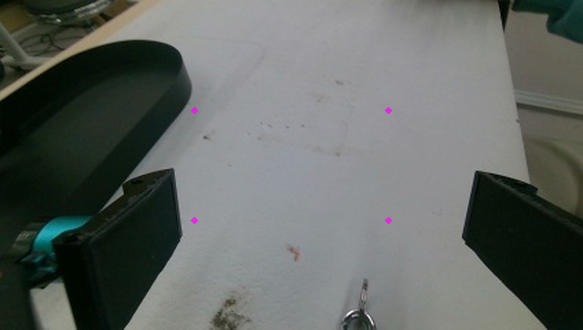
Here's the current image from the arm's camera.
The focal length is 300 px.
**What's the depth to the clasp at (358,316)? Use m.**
0.166

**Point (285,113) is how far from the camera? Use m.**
0.283

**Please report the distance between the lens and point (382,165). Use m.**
0.234

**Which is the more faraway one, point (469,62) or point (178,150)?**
point (469,62)

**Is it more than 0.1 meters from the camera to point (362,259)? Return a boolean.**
true

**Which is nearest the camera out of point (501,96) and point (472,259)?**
point (472,259)

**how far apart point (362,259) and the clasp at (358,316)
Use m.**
0.034

